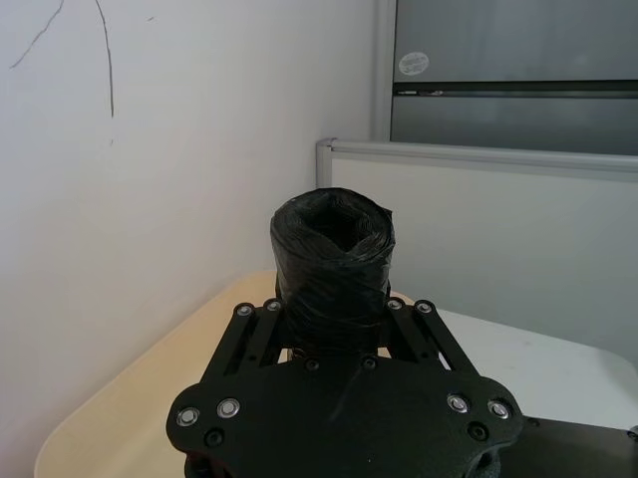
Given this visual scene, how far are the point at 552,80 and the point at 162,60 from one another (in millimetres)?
871

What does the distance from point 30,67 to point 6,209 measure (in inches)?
4.37

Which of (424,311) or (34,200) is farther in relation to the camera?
(34,200)

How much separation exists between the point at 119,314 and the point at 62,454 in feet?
0.47

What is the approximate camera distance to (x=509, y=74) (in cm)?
92.4

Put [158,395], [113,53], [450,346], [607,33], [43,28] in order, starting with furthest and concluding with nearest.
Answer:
[607,33] > [158,395] > [113,53] > [43,28] > [450,346]

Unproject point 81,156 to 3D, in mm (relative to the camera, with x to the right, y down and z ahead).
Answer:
(-212, -77, 346)

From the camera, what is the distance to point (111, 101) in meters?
0.36

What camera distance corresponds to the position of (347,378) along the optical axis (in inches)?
4.25

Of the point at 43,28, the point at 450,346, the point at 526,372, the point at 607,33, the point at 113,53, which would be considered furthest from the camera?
the point at 607,33

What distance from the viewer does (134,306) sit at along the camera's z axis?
0.43 m

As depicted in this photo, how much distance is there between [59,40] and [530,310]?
0.76 metres

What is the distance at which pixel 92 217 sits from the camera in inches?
14.45

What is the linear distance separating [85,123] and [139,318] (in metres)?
0.21

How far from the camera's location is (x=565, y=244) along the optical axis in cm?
64.3

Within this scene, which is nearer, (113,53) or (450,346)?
(450,346)

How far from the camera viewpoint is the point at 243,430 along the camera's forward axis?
93mm

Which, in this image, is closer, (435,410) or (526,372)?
(435,410)

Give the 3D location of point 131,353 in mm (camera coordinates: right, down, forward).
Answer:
(-210, 122, 436)

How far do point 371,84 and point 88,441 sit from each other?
90.1 centimetres

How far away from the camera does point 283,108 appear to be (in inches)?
24.80

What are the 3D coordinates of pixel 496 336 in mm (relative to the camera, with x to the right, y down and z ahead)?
(261, 136, 576)

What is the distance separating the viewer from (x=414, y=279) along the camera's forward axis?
0.79 metres
